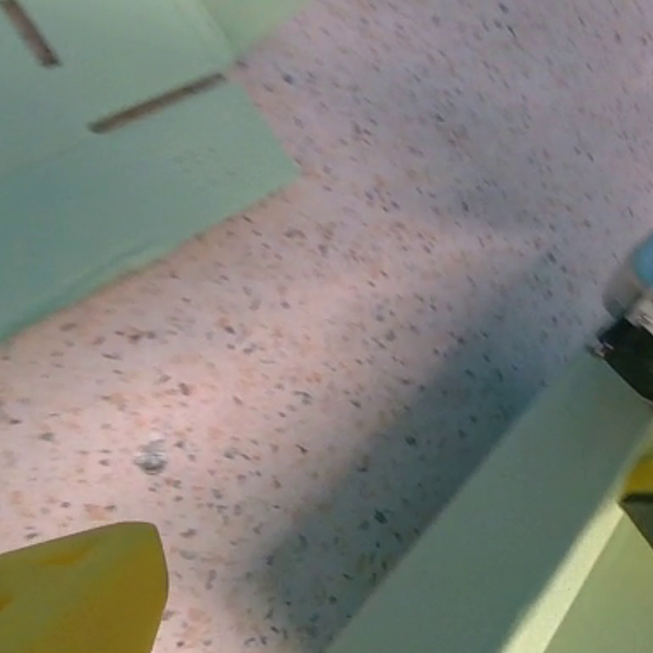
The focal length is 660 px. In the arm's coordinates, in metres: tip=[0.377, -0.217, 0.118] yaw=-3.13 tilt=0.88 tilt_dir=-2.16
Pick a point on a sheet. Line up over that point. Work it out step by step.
Sheet: pixel (34, 167)
Going straight down, the gripper lands at: (199, 511)
Error right in the picture ≈ -0.050 m
Error up in the picture ≈ 0.087 m
Picture right, in the arm's axes = (cos(yaw), sin(yaw)) = (cos(-3.13), sin(-3.13)) = (-1.000, -0.012)
Picture up, in the arm's axes = (-sin(yaw), cos(yaw)) = (0.012, -1.000)
Move = error right · picture right + error up · picture up = -0.050 · (-1.000, -0.012) + 0.087 · (0.012, -1.000) = (0.051, -0.086) m
New position = tip + move = (0.377, -0.217) + (0.051, -0.086) = (0.428, -0.303) m
Distance to move = √(0.051² + (-0.086)²) = 0.100 m
Lined up before the move (within 0.02 m)? 0.100 ≥ 0.02, so no
